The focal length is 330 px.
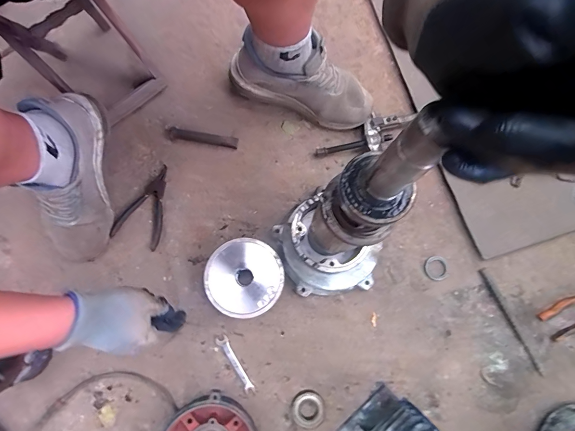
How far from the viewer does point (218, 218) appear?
2.168 feet

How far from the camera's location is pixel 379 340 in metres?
0.62

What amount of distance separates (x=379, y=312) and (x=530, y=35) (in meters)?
0.58

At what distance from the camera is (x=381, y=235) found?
1.142 ft

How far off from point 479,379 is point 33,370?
2.681ft

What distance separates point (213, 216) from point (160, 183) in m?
0.13

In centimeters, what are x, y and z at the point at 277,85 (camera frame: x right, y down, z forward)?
(-1.9, -25.2, 63.0)

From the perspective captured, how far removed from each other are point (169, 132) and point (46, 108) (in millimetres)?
224

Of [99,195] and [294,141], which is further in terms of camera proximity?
[294,141]

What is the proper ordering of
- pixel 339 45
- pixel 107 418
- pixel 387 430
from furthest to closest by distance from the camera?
pixel 339 45, pixel 107 418, pixel 387 430

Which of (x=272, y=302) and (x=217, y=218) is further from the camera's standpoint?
(x=217, y=218)

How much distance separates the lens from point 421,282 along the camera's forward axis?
0.64 m

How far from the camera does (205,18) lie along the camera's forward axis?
2.486 ft

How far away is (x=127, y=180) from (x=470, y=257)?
712 mm

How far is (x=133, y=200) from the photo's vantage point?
65.9 centimetres

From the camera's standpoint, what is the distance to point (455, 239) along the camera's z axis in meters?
0.66

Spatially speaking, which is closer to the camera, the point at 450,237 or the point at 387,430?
the point at 387,430

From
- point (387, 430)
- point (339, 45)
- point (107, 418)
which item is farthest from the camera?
point (339, 45)

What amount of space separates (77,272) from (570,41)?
2.444 ft

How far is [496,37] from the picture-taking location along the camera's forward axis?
137 millimetres

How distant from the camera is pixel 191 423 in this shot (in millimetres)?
555

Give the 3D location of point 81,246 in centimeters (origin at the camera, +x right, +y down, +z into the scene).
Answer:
(-37.6, 5.7, 59.2)

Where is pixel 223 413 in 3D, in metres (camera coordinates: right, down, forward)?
(-0.113, 0.348, 0.571)
